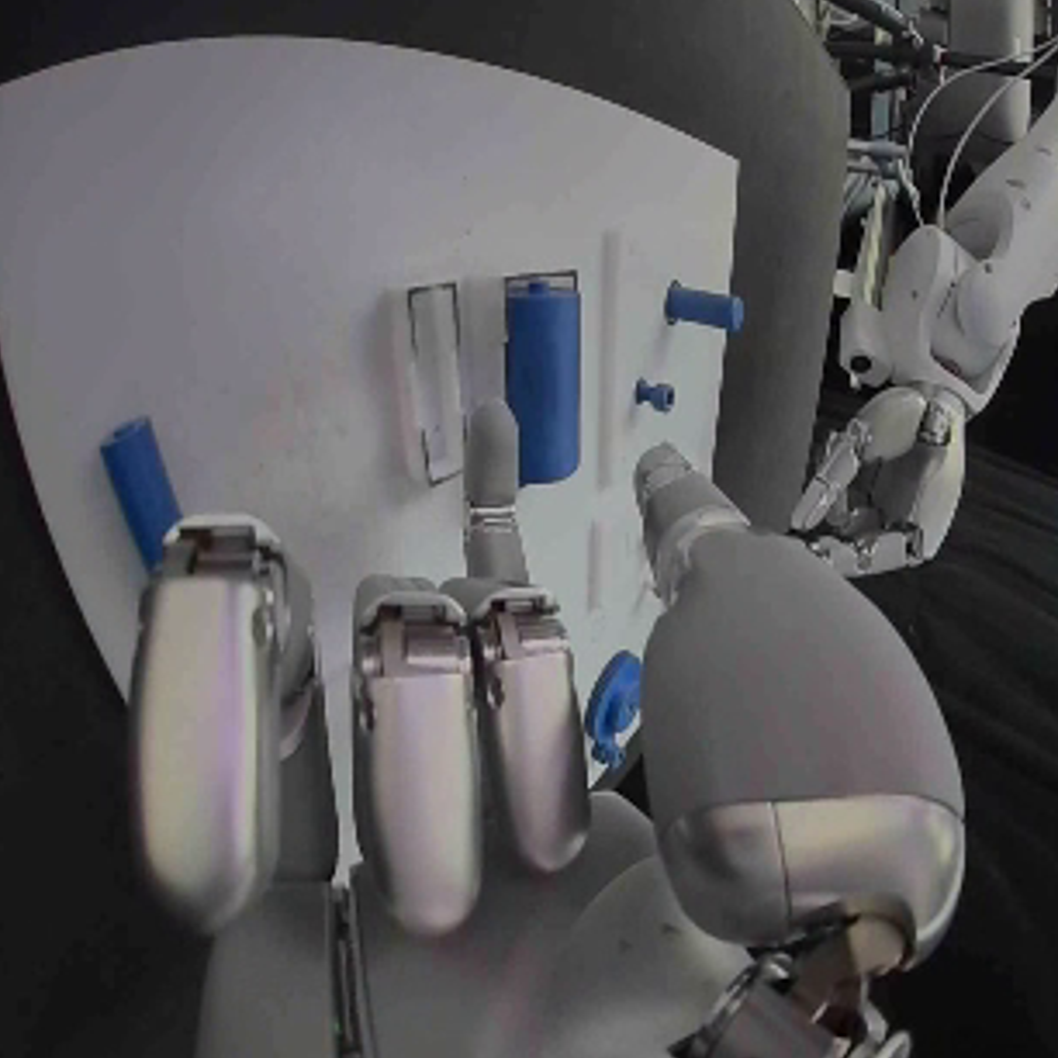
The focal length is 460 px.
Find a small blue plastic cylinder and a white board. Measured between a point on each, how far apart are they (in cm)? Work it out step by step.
Small blue plastic cylinder: at (544, 326), depth ~ 15.4 cm
White board: at (219, 240), depth ~ 9.0 cm
Difference across the image ~ 8.2 cm
Depth difference = 15.4 - 9.0 = 6.4 cm
Total distance = sqrt(difference across the image**2 + depth difference**2) = sqrt(8.2**2 + 6.4**2) = 10.4 cm
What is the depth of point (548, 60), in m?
0.154
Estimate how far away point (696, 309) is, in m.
0.237
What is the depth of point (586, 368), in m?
0.222
